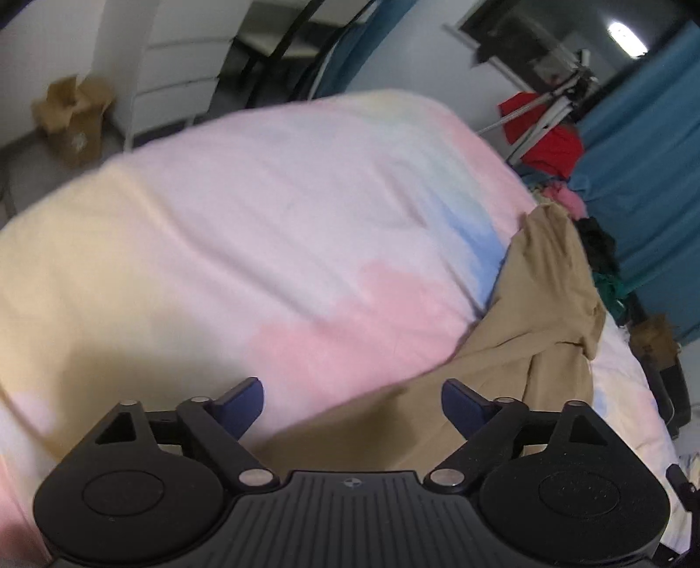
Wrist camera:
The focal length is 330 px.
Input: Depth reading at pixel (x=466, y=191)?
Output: Looks like 42.8 cm.
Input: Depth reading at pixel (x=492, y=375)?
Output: Looks like 27.4 cm.
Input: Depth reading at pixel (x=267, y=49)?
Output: Looks like 94.8 cm.
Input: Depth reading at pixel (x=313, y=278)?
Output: Looks like 21.8 cm.
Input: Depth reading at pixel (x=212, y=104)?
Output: Looks like 124.2 cm.
